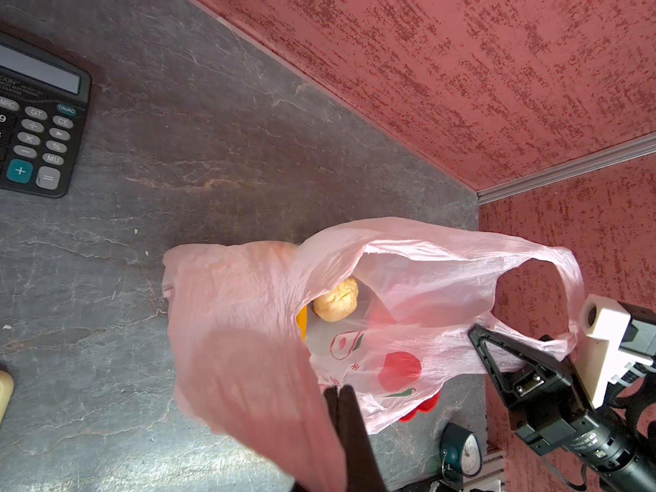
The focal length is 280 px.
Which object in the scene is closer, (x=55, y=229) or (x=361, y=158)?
(x=55, y=229)

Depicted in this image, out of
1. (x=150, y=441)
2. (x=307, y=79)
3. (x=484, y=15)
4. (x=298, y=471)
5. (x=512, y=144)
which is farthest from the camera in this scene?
(x=512, y=144)

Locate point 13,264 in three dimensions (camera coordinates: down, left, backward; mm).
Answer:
(18, 332, -305)

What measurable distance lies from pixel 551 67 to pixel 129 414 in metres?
0.84

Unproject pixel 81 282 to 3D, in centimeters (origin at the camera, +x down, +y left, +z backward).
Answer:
(4.0, 28.6, -33.3)

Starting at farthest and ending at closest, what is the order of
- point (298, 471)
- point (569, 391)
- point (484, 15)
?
point (484, 15) → point (569, 391) → point (298, 471)

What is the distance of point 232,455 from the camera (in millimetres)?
391

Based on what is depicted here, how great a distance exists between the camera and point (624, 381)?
24.2 cm

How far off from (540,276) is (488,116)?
458 millimetres

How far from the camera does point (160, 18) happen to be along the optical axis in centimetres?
42.9

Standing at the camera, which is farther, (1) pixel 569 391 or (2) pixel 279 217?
(2) pixel 279 217

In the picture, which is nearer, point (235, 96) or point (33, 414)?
point (33, 414)

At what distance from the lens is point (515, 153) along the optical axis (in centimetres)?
73.9

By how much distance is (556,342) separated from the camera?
0.859ft

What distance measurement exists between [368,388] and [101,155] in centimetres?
42.3

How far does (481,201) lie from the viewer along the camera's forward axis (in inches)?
37.49

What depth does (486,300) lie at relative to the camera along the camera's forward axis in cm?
28.6

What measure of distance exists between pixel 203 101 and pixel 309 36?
0.23 meters

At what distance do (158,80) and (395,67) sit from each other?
420mm

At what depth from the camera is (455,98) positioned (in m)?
0.59

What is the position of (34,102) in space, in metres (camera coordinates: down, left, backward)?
(-0.148, 0.321, -0.315)

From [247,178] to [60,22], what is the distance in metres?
0.28

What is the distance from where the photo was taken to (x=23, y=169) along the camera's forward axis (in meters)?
0.31
